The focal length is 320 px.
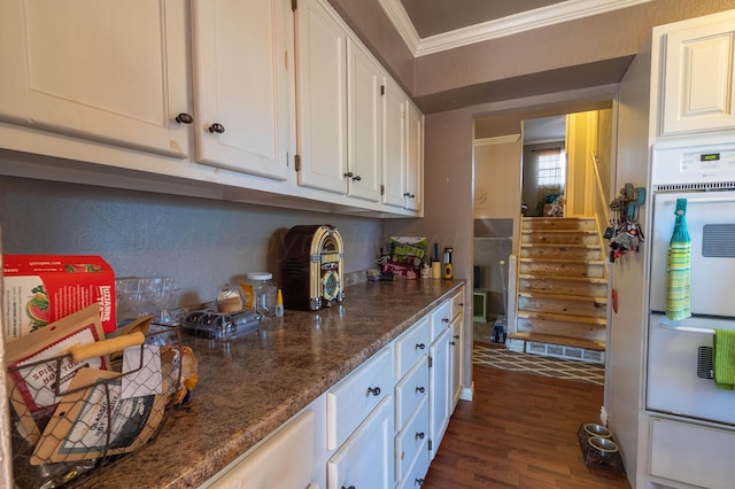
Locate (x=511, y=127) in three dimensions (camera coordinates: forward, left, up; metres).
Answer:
(3.81, -1.74, 1.41)

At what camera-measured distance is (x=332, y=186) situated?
1.34 metres

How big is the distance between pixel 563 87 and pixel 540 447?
224 centimetres

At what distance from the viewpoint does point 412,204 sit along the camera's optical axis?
7.45 ft

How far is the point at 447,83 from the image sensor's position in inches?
81.4

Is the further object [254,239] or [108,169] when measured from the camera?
[254,239]

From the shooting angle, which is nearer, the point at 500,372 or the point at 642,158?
the point at 642,158

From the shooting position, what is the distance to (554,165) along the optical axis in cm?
641

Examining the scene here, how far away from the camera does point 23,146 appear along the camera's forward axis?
55 centimetres

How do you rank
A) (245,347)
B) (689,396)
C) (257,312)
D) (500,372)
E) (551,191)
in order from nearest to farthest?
(245,347) < (257,312) < (689,396) < (500,372) < (551,191)

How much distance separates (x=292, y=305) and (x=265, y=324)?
0.79 ft

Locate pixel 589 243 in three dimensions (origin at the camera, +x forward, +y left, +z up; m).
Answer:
(3.94, -2.77, 0.01)

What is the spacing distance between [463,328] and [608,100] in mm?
1819

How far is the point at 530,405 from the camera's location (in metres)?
2.35

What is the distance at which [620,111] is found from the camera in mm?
1890

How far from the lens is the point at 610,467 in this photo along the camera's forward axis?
1728mm

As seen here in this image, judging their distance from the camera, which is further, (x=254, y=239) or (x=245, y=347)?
(x=254, y=239)

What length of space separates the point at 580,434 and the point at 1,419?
8.22 ft

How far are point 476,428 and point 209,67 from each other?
2.37 metres

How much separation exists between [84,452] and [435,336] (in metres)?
1.43

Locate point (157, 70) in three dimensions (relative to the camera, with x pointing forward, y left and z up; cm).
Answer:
(72, 48, 40)

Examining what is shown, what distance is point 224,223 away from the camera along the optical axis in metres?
1.26

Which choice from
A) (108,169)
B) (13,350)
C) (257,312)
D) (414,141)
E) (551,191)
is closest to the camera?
(13,350)
